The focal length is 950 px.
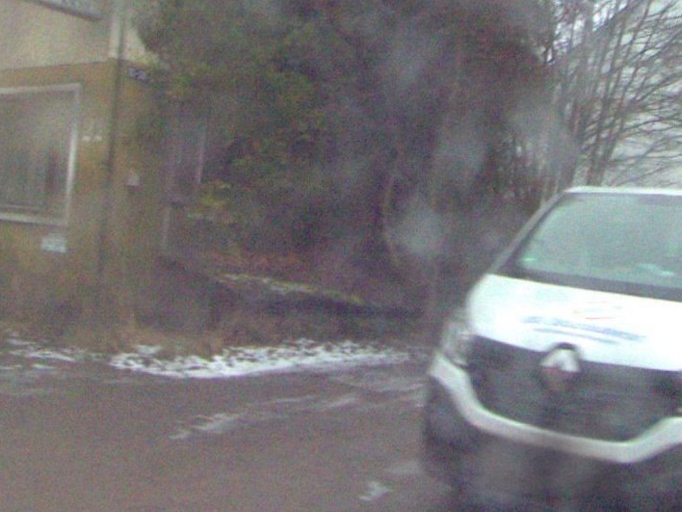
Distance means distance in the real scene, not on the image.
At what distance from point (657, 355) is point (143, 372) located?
17.5 ft

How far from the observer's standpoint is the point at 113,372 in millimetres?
8541

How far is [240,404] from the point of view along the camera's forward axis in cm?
764

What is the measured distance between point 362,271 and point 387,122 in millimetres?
2291

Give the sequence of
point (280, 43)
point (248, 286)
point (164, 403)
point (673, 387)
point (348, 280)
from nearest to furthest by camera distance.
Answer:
1. point (673, 387)
2. point (164, 403)
3. point (248, 286)
4. point (280, 43)
5. point (348, 280)

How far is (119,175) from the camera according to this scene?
1039 centimetres

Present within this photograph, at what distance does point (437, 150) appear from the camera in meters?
13.8

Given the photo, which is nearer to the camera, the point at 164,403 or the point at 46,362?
the point at 164,403

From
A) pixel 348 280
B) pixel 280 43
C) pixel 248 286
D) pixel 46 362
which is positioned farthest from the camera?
pixel 348 280

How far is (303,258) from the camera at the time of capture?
492 inches

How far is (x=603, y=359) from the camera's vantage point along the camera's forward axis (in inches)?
177

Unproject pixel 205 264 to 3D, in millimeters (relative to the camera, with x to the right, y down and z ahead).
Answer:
(-1589, 95, 11067)

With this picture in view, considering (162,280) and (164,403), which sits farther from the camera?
(162,280)

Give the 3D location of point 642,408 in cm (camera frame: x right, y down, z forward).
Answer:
(137, 67, 436)

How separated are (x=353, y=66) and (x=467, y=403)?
892 cm

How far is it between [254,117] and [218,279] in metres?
2.63

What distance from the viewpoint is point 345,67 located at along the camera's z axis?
12.9 meters

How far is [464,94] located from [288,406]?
5.35 meters

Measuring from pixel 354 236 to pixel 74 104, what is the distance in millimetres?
4186

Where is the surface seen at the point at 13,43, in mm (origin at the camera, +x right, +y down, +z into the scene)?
(-4160, -2583, 11992)

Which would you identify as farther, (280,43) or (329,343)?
(280,43)

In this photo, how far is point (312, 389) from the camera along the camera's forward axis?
8828mm

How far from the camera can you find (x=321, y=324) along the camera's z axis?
1074 centimetres
